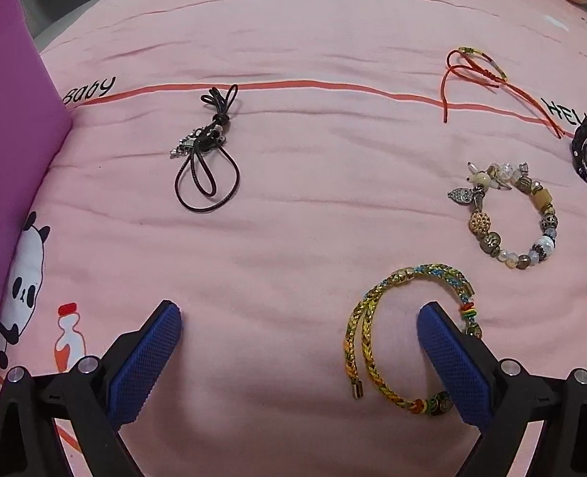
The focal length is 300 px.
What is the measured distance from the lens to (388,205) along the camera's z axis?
137mm

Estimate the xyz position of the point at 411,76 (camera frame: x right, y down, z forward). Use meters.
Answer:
(0.088, -0.120, 0.185)

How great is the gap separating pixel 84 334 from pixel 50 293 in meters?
0.04

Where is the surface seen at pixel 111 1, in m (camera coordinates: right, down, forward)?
(-0.441, -0.548, 0.425)

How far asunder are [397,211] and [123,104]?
0.22 metres

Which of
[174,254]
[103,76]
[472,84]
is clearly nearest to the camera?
[174,254]

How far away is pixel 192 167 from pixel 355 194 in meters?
0.09

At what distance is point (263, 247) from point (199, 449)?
0.10 metres

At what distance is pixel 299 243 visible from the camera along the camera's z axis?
132 mm

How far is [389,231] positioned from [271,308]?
6.3 cm

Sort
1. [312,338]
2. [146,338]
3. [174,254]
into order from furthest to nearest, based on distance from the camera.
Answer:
[174,254] → [312,338] → [146,338]

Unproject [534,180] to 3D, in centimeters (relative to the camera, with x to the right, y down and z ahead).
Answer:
(15.1, -3.3, 13.7)

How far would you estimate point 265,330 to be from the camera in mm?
116

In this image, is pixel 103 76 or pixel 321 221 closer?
pixel 321 221

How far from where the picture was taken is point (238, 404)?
0.10m

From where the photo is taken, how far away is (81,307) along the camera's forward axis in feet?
0.41

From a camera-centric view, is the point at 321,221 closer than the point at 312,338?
No

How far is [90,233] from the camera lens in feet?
0.47

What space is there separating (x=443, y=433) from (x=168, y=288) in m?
0.14

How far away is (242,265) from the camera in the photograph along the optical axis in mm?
129

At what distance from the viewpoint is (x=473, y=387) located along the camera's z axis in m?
0.06

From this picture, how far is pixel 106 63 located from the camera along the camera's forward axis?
0.796ft

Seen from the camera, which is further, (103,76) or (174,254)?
(103,76)
